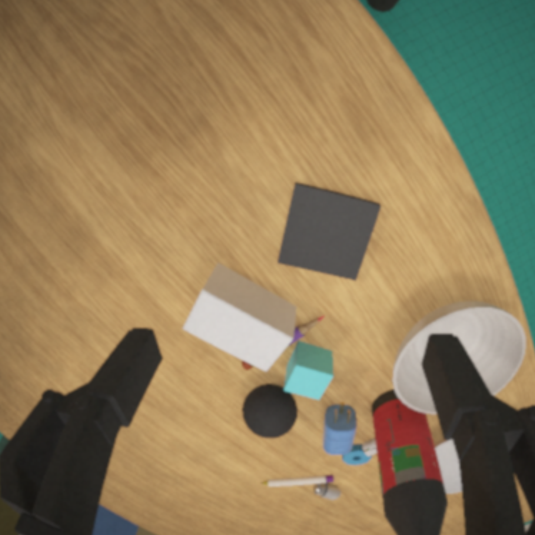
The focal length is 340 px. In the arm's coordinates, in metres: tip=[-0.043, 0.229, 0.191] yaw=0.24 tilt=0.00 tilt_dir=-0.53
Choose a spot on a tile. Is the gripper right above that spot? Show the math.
Tile: at (328, 231)
Going straight down, the gripper lands at: (304, 218)
Gap right in the picture: about 0.016 m
Gap up in the picture: about -0.009 m
Picture right, in the arm's axes = (cos(yaw), sin(yaw)) = (cos(0.24), sin(0.24)) = (0.971, 0.238)
Picture up, in the arm's axes = (-sin(yaw), cos(yaw)) = (-0.238, 0.971)
Move = gap right * picture right + gap up * picture up = 0.016 * (0.971, 0.238) + (-0.009) * (-0.238, 0.971) = (0.018, -0.005) m
New position = tip + move = (-0.043, 0.229) + (0.018, -0.005) = (-0.025, 0.224) m
Length of the move = sqrt(0.018^2 + (-0.005)^2) = 0.019 m
Lined up (within 0.02 m)? 0.019 < 0.02, so yes
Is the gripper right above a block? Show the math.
Block: at (242, 318)
Going straight down, the gripper lands at: (304, 218)
Gap right in the picture: about -0.042 m
Gap up in the picture: about -0.060 m
Picture right, in the arm's axes = (cos(yaw), sin(yaw)) = (cos(0.24), sin(0.24)) = (0.971, 0.238)
Picture up, in the arm's axes = (-sin(yaw), cos(yaw)) = (-0.238, 0.971)
Move = gap right * picture right + gap up * picture up = -0.042 * (0.971, 0.238) + (-0.060) * (-0.238, 0.971) = (-0.027, -0.068) m
New position = tip + move = (-0.043, 0.229) + (-0.027, -0.068) = (-0.070, 0.161) m
Length of the move = sqrt((-0.027)^2 + (-0.068)^2) = 0.073 m
Lined up (within 0.02 m)? 0.073 >= 0.02, so no
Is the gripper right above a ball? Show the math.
Ball: at (269, 411)
Going straight down, the gripper lands at: (304, 218)
Gap right in the picture: about -0.031 m
Gap up in the picture: about -0.160 m
Picture right, in the arm's axes = (cos(yaw), sin(yaw)) = (cos(0.24), sin(0.24)) = (0.971, 0.238)
Picture up, in the arm's axes = (-sin(yaw), cos(yaw)) = (-0.238, 0.971)
Move = gap right * picture right + gap up * picture up = -0.031 * (0.971, 0.238) + (-0.160) * (-0.238, 0.971) = (0.008, -0.163) m
New position = tip + move = (-0.043, 0.229) + (0.008, -0.163) = (-0.035, 0.066) m
Length of the move = sqrt(0.008^2 + (-0.163)^2) = 0.163 m
Lined up (within 0.02 m)? 0.163 >= 0.02, so no
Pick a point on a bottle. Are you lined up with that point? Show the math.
Bottle: at (409, 479)
Going straight down, the gripper lands at: (304, 218)
Gap right in the picture: about 0.086 m
Gap up in the picture: about -0.178 m
Picture right, in the arm's axes = (cos(yaw), sin(yaw)) = (cos(0.24), sin(0.24)) = (0.971, 0.238)
Picture up, in the arm's axes = (-sin(yaw), cos(yaw)) = (-0.238, 0.971)
Move = gap right * picture right + gap up * picture up = 0.086 * (0.971, 0.238) + (-0.178) * (-0.238, 0.971) = (0.126, -0.152) m
New position = tip + move = (-0.043, 0.229) + (0.126, -0.152) = (0.083, 0.077) m
Length of the move = sqrt(0.126^2 + (-0.152)^2) = 0.197 m
Lined up (within 0.02 m)? 0.197 >= 0.02, so no
